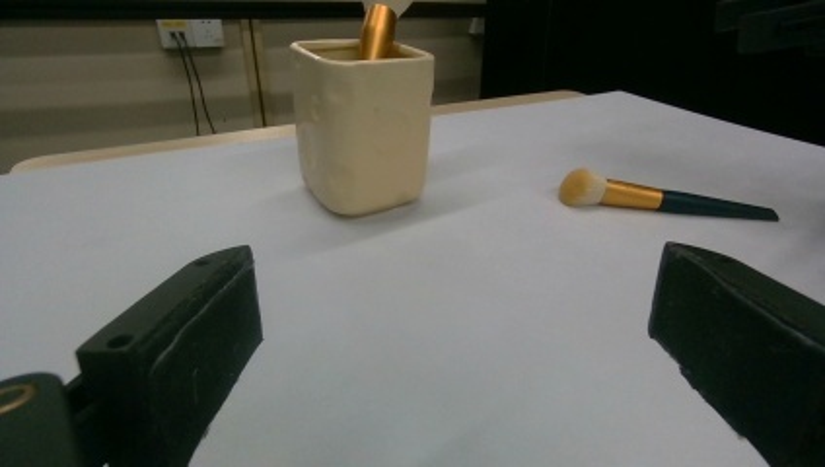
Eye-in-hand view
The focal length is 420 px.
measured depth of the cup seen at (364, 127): 0.271 meters.
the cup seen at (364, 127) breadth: 0.095 meters.
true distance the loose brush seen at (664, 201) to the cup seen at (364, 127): 0.244 meters.
